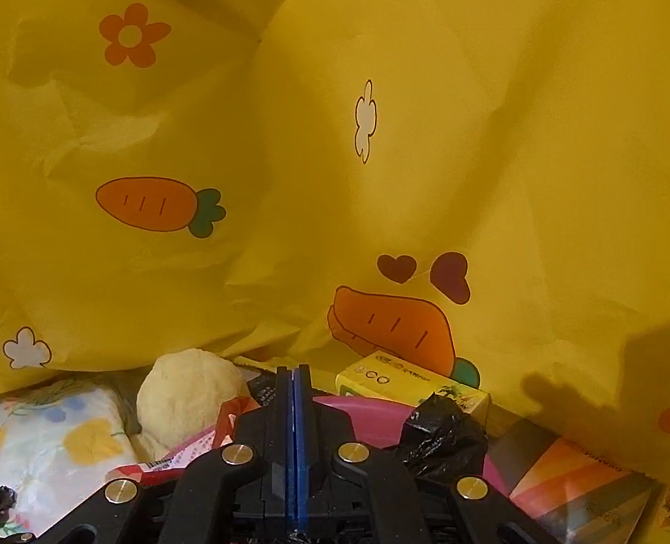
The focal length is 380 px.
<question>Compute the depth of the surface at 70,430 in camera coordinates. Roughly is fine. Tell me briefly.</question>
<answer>The camera is 330 mm from the surface at 70,430.</answer>
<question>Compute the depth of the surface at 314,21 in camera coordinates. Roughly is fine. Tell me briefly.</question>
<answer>The camera is 315 mm from the surface at 314,21.</answer>
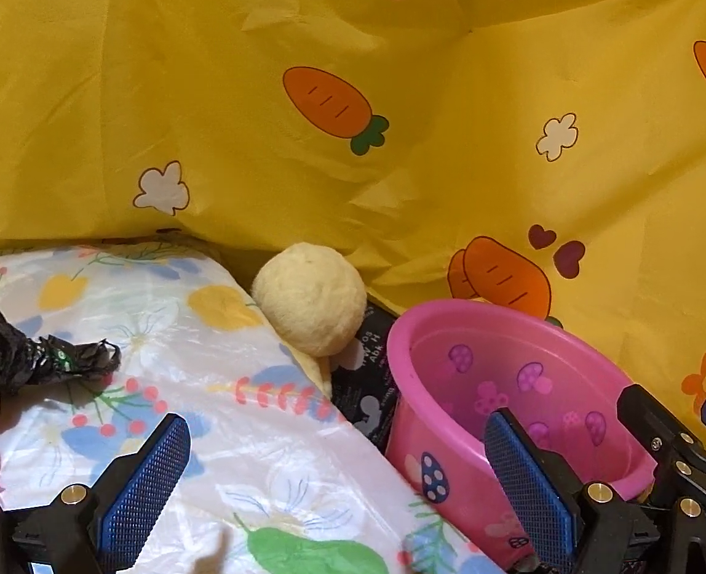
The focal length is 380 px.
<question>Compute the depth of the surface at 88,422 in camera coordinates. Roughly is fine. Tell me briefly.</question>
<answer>The camera is 201 mm from the surface at 88,422.</answer>
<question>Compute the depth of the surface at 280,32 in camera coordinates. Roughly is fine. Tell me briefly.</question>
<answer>The camera is 383 mm from the surface at 280,32.</answer>
